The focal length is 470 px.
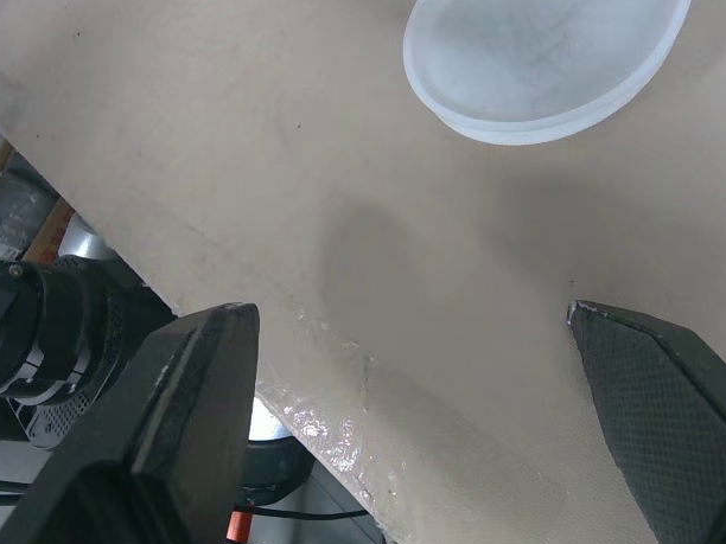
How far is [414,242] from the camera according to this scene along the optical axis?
0.399 ft

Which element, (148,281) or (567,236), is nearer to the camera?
(567,236)

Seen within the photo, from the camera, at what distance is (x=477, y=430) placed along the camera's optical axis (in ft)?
0.33

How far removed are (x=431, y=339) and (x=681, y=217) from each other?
60 millimetres

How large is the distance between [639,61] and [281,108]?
10.8cm

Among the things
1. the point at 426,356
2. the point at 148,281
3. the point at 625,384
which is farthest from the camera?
the point at 148,281

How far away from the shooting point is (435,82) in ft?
0.40

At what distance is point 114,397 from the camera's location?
0.210ft

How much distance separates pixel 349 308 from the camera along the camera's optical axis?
0.12 m

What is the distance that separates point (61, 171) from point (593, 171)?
0.741 feet

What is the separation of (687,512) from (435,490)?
50mm

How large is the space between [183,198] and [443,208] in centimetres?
9.9

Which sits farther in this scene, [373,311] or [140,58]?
[140,58]

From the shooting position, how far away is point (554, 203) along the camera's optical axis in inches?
4.28

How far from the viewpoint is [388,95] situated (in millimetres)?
140

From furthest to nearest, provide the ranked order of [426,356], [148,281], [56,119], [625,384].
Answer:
[56,119], [148,281], [426,356], [625,384]

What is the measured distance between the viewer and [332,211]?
0.448 ft

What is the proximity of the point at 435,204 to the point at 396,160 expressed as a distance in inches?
0.76

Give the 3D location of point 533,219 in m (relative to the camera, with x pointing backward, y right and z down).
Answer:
(-0.110, 0.040, -0.012)

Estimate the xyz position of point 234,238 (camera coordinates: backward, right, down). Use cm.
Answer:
(-15.1, -4.2, -1.1)

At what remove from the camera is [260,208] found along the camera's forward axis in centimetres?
15.1

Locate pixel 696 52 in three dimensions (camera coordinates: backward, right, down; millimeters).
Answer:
(-103, 75, -49)

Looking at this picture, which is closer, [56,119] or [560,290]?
[560,290]
